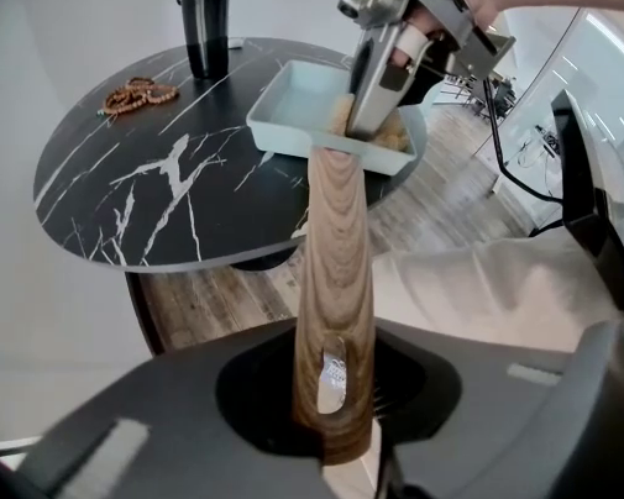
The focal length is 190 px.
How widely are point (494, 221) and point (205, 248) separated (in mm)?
1960

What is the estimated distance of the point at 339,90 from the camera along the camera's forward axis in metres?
0.232

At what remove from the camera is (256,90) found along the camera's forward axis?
0.219m

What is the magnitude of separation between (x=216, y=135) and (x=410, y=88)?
0.209 meters

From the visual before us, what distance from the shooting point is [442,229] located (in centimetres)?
107.3

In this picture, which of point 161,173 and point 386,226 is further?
point 386,226

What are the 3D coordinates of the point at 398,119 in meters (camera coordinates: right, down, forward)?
(0.086, -0.130, 0.147)

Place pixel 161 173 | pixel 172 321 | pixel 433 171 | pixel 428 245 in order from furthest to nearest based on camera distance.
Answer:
pixel 433 171 → pixel 428 245 → pixel 172 321 → pixel 161 173

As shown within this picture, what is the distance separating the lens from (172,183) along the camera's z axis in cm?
14.3

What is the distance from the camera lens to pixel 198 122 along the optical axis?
0.176 m

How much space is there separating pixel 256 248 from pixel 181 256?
56mm

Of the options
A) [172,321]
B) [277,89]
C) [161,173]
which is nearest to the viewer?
[161,173]

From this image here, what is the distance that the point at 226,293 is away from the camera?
30.62 inches

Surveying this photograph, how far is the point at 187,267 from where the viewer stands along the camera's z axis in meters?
0.124

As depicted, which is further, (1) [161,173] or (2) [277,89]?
(2) [277,89]

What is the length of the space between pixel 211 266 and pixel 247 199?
2.34 inches

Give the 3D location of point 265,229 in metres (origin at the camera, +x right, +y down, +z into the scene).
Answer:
(-0.036, -0.015, 0.140)

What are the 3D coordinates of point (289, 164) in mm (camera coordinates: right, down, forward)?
(-23, -81, 168)

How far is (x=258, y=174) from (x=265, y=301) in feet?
2.330

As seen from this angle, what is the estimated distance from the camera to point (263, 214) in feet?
0.473

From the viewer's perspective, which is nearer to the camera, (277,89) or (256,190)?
(256,190)

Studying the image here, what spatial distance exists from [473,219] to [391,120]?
1557 mm

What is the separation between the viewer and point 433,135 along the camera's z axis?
152.0 centimetres
